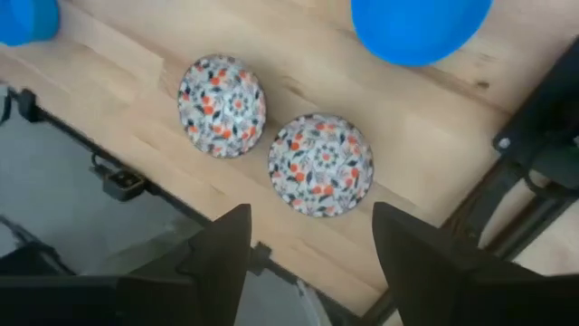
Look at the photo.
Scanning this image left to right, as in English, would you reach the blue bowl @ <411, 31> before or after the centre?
after

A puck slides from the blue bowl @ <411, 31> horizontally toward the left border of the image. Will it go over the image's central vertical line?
yes

